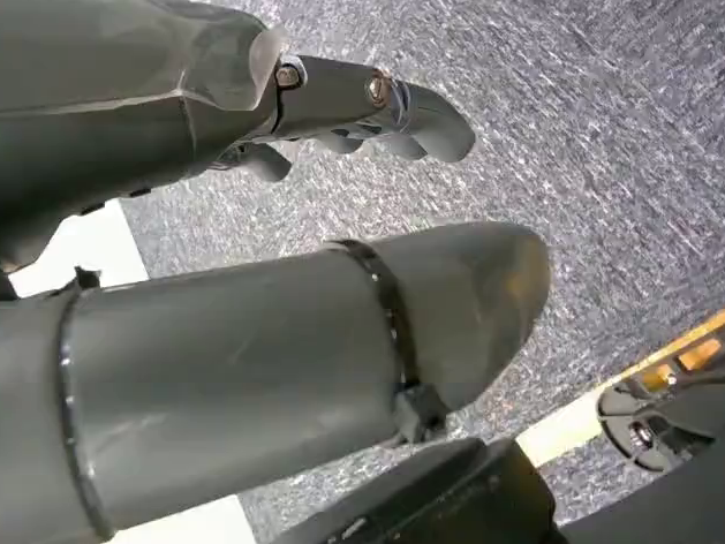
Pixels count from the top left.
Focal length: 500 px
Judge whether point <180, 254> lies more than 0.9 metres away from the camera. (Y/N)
Y
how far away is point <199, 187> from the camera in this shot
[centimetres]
100.1 centimetres
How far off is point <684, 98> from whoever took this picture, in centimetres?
47.1 centimetres
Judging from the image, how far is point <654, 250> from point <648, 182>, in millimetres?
68 millimetres
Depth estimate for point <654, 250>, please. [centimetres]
49.5 centimetres
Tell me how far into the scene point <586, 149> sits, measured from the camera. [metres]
0.530 metres
